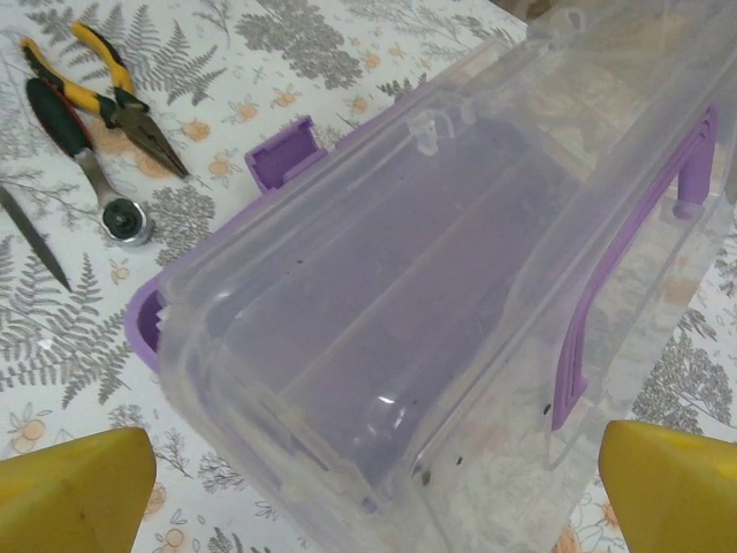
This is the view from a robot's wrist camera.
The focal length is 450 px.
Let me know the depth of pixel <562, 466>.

roughly 11.5 inches

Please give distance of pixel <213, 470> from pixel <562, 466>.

roughly 8.6 inches

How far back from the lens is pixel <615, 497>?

roughly 3.5 inches

